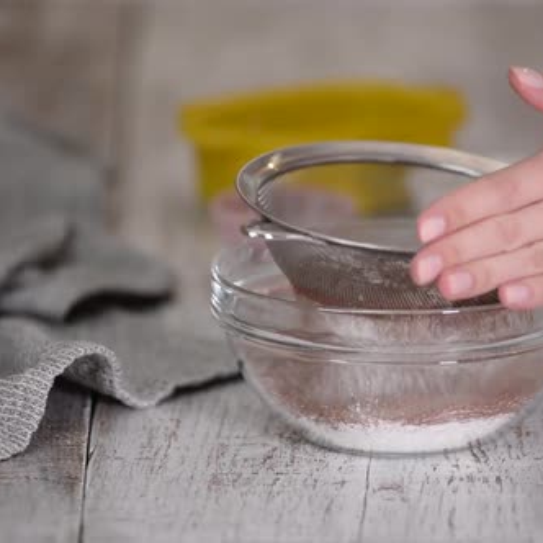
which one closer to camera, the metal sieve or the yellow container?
The metal sieve
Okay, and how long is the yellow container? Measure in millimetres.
176 millimetres
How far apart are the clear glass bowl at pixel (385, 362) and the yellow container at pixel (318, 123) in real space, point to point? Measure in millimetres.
538 millimetres
